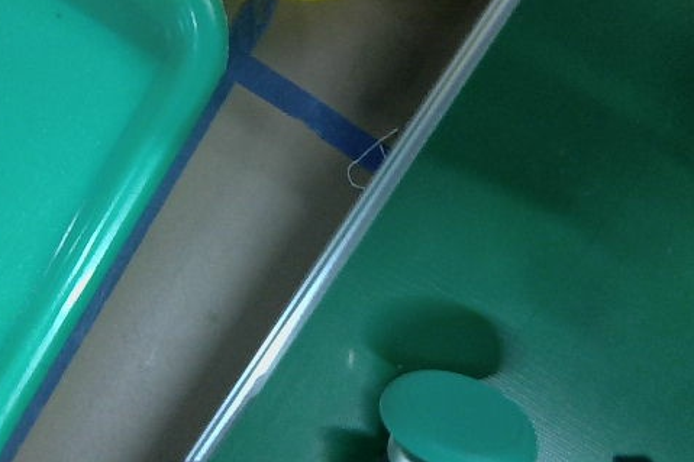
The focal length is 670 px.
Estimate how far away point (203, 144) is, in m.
0.229
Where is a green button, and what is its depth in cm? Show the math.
Pixel: (446, 419)
Edge pixels: (381, 401), (535, 452)
Span in the image = sqrt((535 - 381)^2 + (452 - 401)^2) = 162 px
Real span: about 4.1 cm
Depth = focal length * real span / span in the image = 670 * 4.1 / 162 = 17.0 cm
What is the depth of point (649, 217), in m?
0.171
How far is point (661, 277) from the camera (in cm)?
17.5
